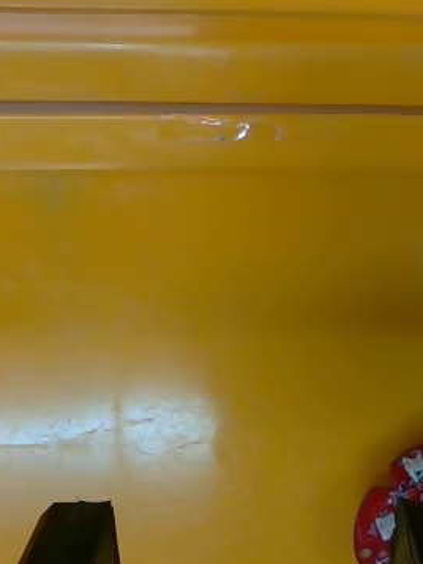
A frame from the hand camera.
What is the direct line distance between the spot at (x=93, y=193) and the spot at (x=172, y=68) in mm? A rough figure will do. Digits only.
88

what is distance of the spot at (x=338, y=199) to the camera
Report lengths in mm. A rough figure will do. Digits only.
224

In this picture, how far from the camera is the spot at (x=120, y=283) in mm? A rough figure will do. Digits only.
242

Looking at this photo, what's the depth of the spot at (x=319, y=278) in mm? A rough figure will do. Digits only.
238

Estimate how far the spot at (x=120, y=283) lies from the spot at (x=8, y=433) in the physical scene. Report lengths in mm. A rough figure will do. Digits only.
86

